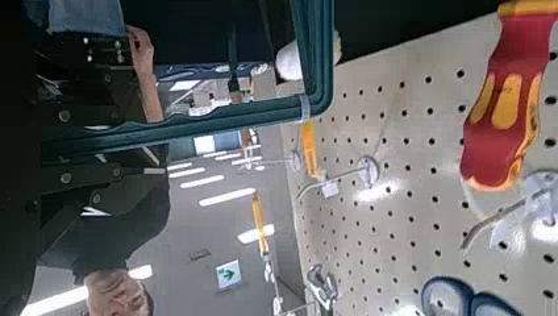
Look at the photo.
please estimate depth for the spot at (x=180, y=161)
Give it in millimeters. It's roughly 4593 millimeters from the lens.
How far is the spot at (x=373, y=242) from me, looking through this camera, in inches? 14.7 inches or so.
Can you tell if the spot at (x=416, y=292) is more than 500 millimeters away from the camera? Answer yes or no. No
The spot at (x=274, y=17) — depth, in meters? It's 0.495 meters away.
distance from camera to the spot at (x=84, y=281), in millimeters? I'd estimate 936 millimeters.
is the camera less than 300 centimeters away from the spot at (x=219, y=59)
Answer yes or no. Yes
